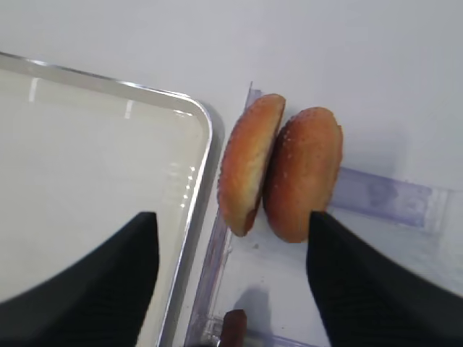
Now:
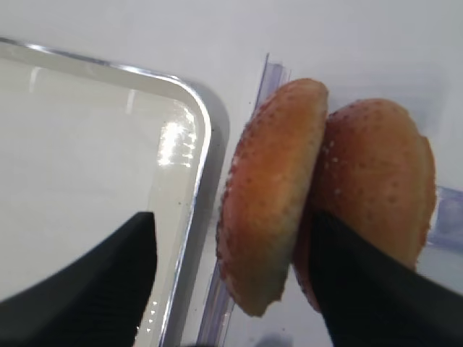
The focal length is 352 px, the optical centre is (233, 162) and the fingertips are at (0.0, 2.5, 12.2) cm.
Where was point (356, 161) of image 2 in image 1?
[299, 138]
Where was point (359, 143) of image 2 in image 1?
[302, 129]
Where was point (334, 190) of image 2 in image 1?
[288, 155]
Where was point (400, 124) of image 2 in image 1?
[326, 118]
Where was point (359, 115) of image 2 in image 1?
[304, 114]
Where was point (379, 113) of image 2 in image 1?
[315, 112]
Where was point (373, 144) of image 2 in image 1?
[310, 128]
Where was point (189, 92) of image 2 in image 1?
[195, 105]
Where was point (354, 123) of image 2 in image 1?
[301, 119]
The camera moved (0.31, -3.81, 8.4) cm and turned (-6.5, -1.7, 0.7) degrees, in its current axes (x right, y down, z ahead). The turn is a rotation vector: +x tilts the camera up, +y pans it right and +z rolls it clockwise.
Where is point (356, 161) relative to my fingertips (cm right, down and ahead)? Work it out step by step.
Same point in image 1: (299, 138)
Lens distortion: small
Without the rotation = (299, 138) rotated by (6.5, 1.7, -0.7) degrees = (310, 96)
Disparity in y = 96 − 161 = -65 px
Pixels from centre = 96 − 162 = -66 px
Depth = (focal length × move down − pixels from centre × move ahead) / disparity = (352 × (-3.81) − (-66) × 8.4) / (-65) = (-1341.12 − (-554.4)) / (-65) = -786.72 / (-65) = 12.1 cm
Right of the camera = (x − centre x) × depth / focal length = (356 − 233) × 12.1 / 352 = 4.2 cm
Down from the camera = (y − centre y) × depth / focal length = (161 − 162) × 12.1 / 352 = 0.0 cm
From the fingertips = (right, down, depth) − fingertips = (4.2, 0.0, 12.1) − (0.0, 2.5, 12.2) = (4.2, -2.5, -0.1) cm
If I closed now, would that point be between the fingertips? no
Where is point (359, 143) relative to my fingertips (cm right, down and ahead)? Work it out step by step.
Same point in image 1: (302, 129)
Lens distortion: small
Without the rotation = (302, 129) rotated by (6.5, 1.7, -0.7) degrees = (314, 87)
Disparity in y = 87 − 143 = -56 px
Pixels from centre = 87 − 162 = -75 px
Depth = (focal length × move down − pixels from centre × move ahead) / disparity = (352 × (-3.81) − (-75) × 8.4) / (-56) = (-1341.12 − (-630)) / (-56) = -711.12 / (-56) = 12.7 cm
Right of the camera = (x − centre x) × depth / focal length = (359 − 233) × 12.7 / 352 = 4.5 cm
Down from the camera = (y − centre y) × depth / focal length = (143 − 162) × 12.7 / 352 = -0.7 cm
From the fingertips = (right, down, depth) − fingertips = (4.5, -0.7, 12.7) − (0.0, 2.5, 12.2) = (4.5, -3.2, 0.5) cm
If I closed now, would that point be between the fingertips? no
